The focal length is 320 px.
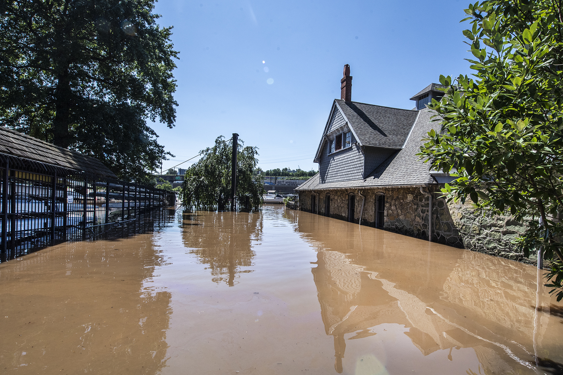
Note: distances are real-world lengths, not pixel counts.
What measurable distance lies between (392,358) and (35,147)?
10.8m

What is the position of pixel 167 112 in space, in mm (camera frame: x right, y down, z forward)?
(-7507, -5039, 22746)

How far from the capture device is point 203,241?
10.8 meters

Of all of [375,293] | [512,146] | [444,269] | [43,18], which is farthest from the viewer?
[43,18]

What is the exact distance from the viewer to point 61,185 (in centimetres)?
1164

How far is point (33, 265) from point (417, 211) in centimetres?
1152

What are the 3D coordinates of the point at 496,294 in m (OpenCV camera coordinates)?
(3.76, 1.87, 5.24)

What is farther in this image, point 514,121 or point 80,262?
point 80,262

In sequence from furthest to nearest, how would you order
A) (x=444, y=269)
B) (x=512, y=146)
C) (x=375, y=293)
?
1. (x=444, y=269)
2. (x=375, y=293)
3. (x=512, y=146)

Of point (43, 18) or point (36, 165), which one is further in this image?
point (43, 18)

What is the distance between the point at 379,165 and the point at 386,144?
3.94ft

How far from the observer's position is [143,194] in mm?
21666

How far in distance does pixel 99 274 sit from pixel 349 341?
5.02 metres

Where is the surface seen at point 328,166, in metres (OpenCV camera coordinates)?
(3.35, -1.42, 22.09)

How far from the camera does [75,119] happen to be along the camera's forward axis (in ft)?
64.4

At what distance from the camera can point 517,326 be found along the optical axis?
13.1ft

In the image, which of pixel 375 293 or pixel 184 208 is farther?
pixel 184 208

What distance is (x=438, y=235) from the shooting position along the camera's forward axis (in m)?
10.8

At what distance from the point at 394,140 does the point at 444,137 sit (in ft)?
50.1

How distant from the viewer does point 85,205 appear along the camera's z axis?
12983mm

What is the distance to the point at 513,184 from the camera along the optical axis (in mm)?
2977

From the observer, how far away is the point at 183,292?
210 inches

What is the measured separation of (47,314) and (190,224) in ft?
39.7
